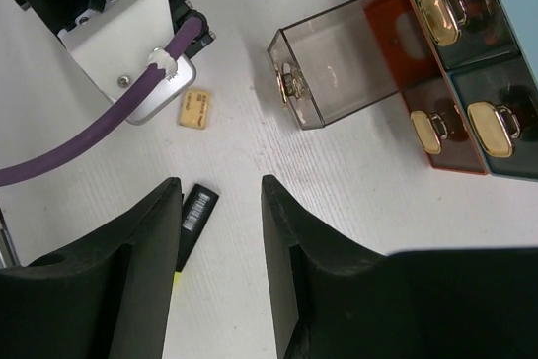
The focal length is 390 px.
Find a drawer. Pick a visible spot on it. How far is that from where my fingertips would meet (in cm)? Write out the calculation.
Where the fingertips would meet: pixel (221, 186), depth ≈ 14.9 cm
Drawer: pixel (501, 102), depth ≈ 24.5 cm
Forward = object depth - fingertip depth = 24.5 - 14.9 = 9.6 cm
Right of the fingertips ≈ 17.5 cm
Down from the fingertips ≈ -4.0 cm
Total distance = sqrt(forward^2 + right^2 + down^2) = sqrt(9.6^2 + 17.5^2 + (-4.0)^2) = 20.4 cm
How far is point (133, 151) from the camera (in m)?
0.341
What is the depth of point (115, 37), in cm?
17.4
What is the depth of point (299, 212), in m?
0.106
